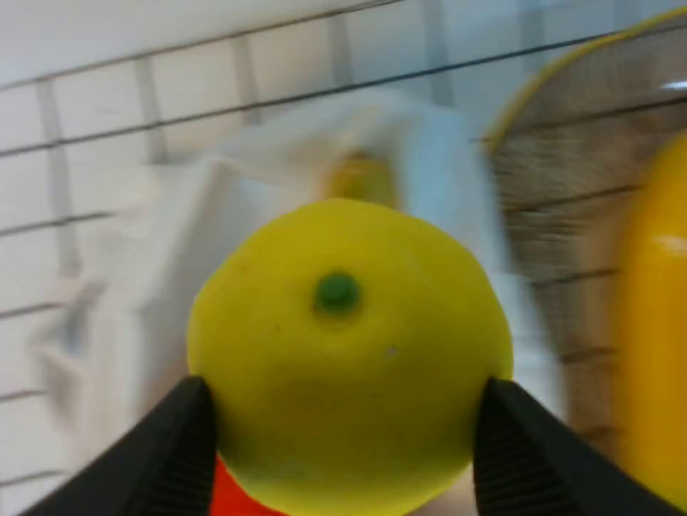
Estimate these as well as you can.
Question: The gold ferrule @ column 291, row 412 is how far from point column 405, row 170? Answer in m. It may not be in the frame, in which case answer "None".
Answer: None

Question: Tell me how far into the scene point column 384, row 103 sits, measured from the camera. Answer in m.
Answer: 0.240m

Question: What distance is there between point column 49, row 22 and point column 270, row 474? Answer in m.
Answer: 0.282m

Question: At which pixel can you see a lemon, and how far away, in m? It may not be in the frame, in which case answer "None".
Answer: column 348, row 351, 0.101m

